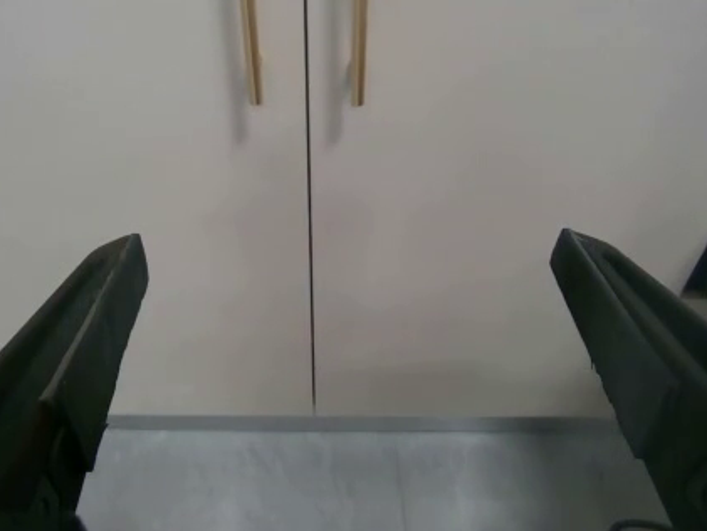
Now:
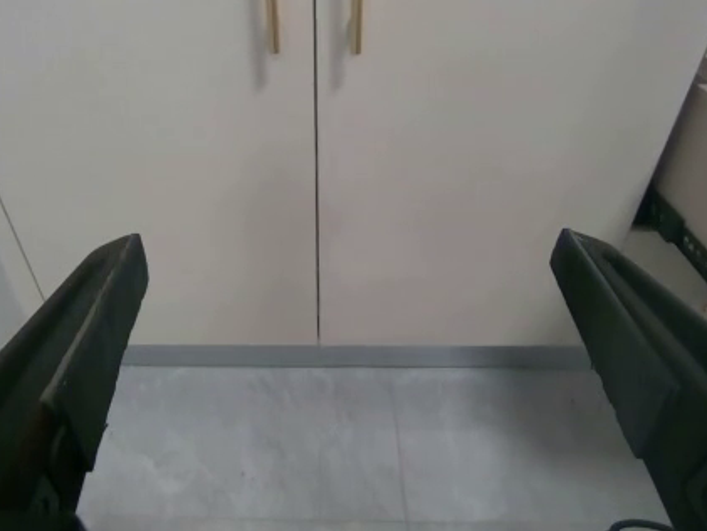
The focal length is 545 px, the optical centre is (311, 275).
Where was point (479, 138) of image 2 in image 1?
[506, 197]
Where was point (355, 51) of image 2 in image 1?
[356, 102]
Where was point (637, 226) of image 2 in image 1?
[689, 290]
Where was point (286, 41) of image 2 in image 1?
[271, 86]
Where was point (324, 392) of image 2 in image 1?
[321, 462]
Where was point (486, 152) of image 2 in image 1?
[513, 212]
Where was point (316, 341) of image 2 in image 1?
[311, 410]
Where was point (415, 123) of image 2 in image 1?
[429, 181]
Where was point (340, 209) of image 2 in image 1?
[338, 274]
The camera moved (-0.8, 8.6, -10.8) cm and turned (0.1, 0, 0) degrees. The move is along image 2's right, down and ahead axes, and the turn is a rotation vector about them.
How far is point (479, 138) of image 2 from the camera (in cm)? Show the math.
Same point in image 1: (506, 197)
Lens distortion: small
With the camera's turn undone = (506, 197) rotated by (-0.1, 0, 0) degrees = (506, 198)
Disparity in y = 198 - 138 = 60 px
Pixels from centre = 198 - 275 = -77 px
Depth = (focal length * move down - pixels from centre * move ahead) / disparity = (545 * 8.6 - (-77) * (-10.8)) / 60 = (4687 - 831.6) / 60 = 3855.4 / 60 = 64.3 cm
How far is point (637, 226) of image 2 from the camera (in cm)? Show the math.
Same point in image 1: (689, 290)
Lens distortion: too large to triangulate
Estimated depth ~ 72.1 cm
